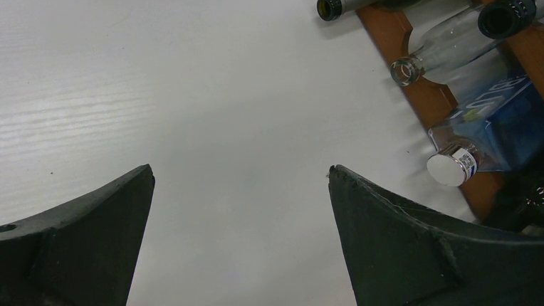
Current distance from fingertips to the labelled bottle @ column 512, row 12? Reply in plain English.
It measures 0.220 m.

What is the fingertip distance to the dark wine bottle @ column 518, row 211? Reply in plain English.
0.331 m.

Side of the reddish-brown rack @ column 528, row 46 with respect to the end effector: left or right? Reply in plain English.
Going by the photo, right.

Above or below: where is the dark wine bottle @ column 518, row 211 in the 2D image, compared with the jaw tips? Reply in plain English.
In the 2D image, the dark wine bottle @ column 518, row 211 is below the jaw tips.

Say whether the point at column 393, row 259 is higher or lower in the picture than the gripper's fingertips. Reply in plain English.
In the picture, the point at column 393, row 259 appears lower than the gripper's fingertips.

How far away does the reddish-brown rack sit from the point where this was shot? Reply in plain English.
That's 0.247 m.

